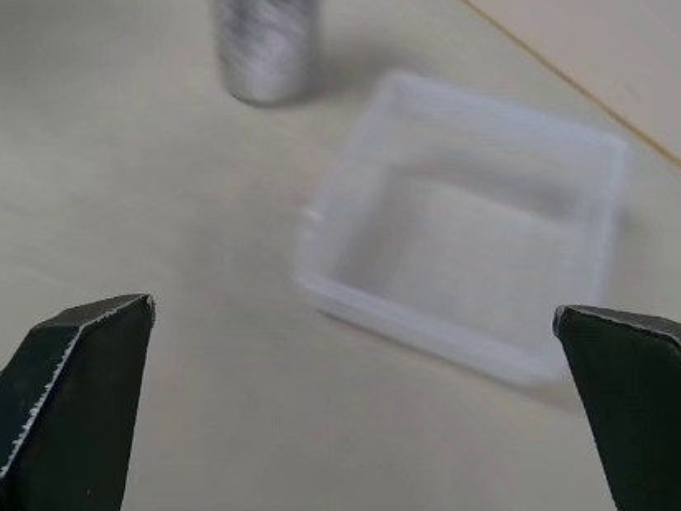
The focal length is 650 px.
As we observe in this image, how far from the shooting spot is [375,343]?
0.797 ft

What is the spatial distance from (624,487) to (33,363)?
0.245ft

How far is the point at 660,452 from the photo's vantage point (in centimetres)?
7.9

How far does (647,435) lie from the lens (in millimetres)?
82

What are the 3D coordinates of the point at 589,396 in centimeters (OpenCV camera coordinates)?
(3.6, 2.1, 9.7)

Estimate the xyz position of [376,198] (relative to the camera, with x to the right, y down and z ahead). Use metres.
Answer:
(0.016, -0.025, 0.292)

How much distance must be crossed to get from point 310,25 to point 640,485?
10.57 inches

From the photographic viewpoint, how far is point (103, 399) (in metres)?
0.077

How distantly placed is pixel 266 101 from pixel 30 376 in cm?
27.4

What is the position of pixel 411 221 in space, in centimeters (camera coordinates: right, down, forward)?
(3.0, -1.5, 28.5)

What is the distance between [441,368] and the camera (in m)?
0.236

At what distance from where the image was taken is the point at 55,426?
6.4 cm

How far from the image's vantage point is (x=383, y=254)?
0.894ft

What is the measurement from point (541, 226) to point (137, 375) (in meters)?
0.227

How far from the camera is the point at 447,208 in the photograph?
29.1cm

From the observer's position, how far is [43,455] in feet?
0.201
